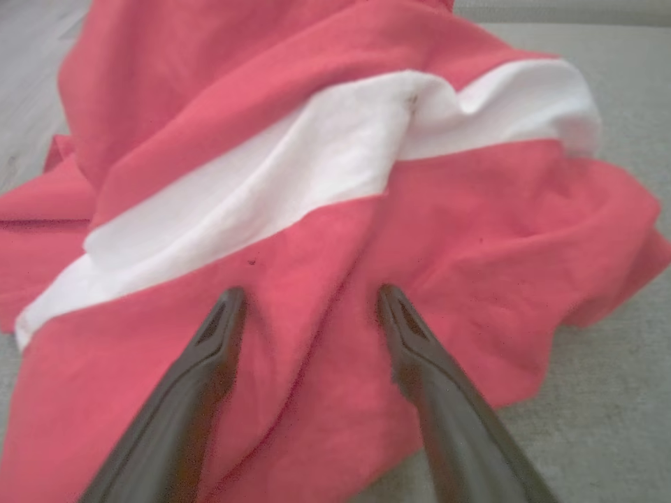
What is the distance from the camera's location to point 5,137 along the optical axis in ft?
2.625

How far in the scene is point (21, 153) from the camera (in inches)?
29.95

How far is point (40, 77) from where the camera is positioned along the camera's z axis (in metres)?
0.979

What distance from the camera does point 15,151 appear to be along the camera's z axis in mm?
767
